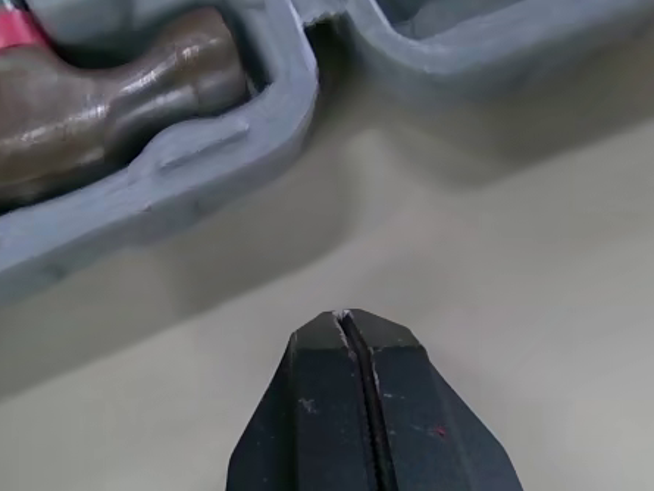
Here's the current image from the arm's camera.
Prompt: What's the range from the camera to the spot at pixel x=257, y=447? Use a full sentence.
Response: The spot at pixel x=257, y=447 has a depth from the camera of 6.5 centimeters.

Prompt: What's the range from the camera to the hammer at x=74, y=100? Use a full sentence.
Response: The hammer at x=74, y=100 has a depth from the camera of 9.6 centimeters.

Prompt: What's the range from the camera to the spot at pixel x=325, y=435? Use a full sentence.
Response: The spot at pixel x=325, y=435 has a depth from the camera of 6.3 centimeters.

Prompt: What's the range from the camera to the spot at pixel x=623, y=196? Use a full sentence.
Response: The spot at pixel x=623, y=196 has a depth from the camera of 10.4 centimeters.

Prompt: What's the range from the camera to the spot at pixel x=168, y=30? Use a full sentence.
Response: The spot at pixel x=168, y=30 has a depth from the camera of 9.9 centimeters.

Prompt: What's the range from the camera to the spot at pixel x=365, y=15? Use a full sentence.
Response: The spot at pixel x=365, y=15 has a depth from the camera of 9.7 centimeters.

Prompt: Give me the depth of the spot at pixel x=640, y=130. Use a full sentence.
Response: The estimated depth of the spot at pixel x=640, y=130 from the camera is 10.5 centimeters.

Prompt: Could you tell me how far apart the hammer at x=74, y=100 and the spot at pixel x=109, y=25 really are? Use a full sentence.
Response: distance from the hammer at x=74, y=100 to the spot at pixel x=109, y=25 is roughly 1.6 centimeters

